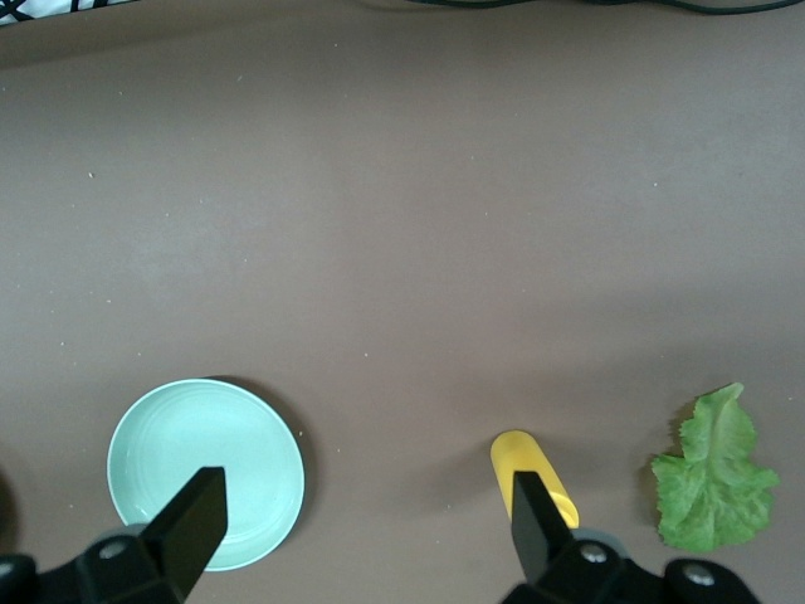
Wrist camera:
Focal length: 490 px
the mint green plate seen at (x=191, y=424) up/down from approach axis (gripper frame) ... 10.0 cm down
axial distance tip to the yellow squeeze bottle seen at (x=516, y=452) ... 25.8 cm
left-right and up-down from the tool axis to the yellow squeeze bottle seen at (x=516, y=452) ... 11.2 cm to the right, 10.3 cm down
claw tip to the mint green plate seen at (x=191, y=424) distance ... 39.1 cm
